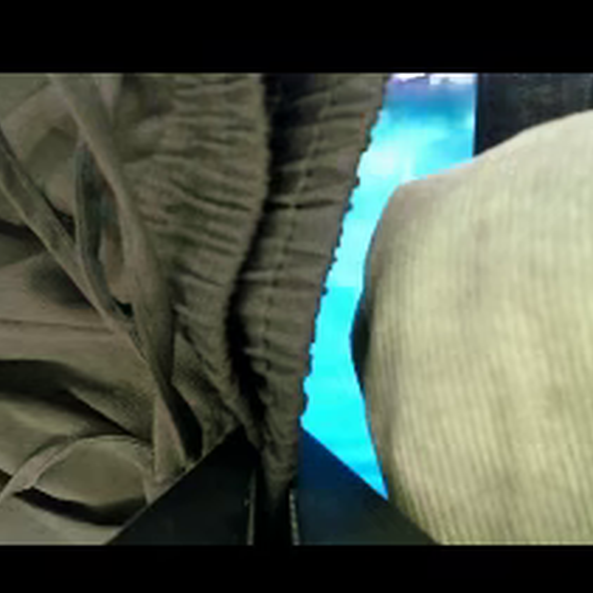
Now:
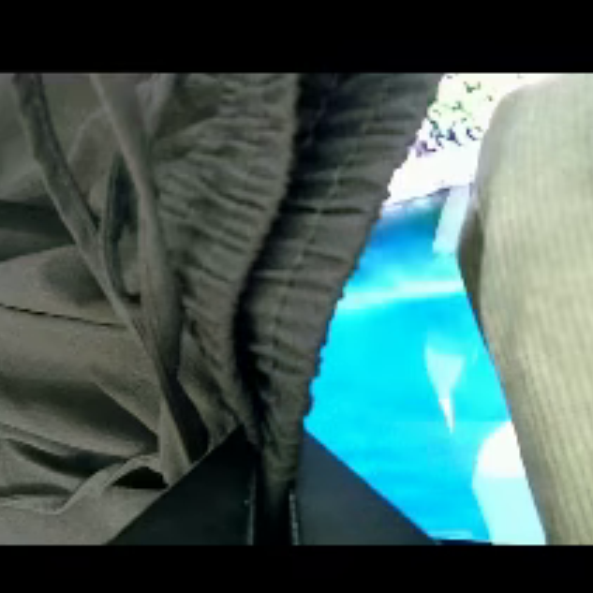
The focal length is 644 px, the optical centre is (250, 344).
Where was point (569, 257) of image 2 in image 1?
[439, 369]
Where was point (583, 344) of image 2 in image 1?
[449, 450]
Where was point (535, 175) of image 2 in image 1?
[414, 286]
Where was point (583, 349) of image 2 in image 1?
[449, 455]
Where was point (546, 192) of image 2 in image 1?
[423, 305]
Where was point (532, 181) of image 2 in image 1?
[412, 291]
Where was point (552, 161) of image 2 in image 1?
[429, 275]
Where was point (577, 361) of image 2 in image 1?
[444, 465]
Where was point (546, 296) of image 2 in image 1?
[420, 402]
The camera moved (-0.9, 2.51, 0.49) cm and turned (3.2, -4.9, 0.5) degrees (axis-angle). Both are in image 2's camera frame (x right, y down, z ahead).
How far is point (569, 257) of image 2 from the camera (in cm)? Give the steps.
In image 1: (439, 369)
Lens distortion: small
Corrected for the turn = (439, 369) rotated by (-3.2, 4.9, -0.5) degrees = (502, 404)
Parallax in y = 404 − 257 = 147 px
Pixels from centre = 404 − 344 = 60 px
Depth = (focal length × move down − pixels from centre × move ahead) ÷ parallax = (644 × 2.51 − 60 × 0.49) ÷ 147 = (1616.44 − 29.4) ÷ 147 = 1587.04 ÷ 147 = 10.8 cm
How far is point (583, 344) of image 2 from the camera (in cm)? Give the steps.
In image 1: (449, 450)
Lens distortion: small
Corrected for the turn = (449, 450) rotated by (-3.2, 4.9, -0.5) degrees = (515, 489)
Parallax in y = 489 − 344 = 145 px
Pixels from centre = 489 − 344 = 145 px
Depth = (focal length × move down − pixels from centre × move ahead) ÷ parallax = (644 × 2.51 − 145 × 0.49) ÷ 145 = (1616.44 − 71.05) ÷ 145 = 1545.39 ÷ 145 = 10.7 cm
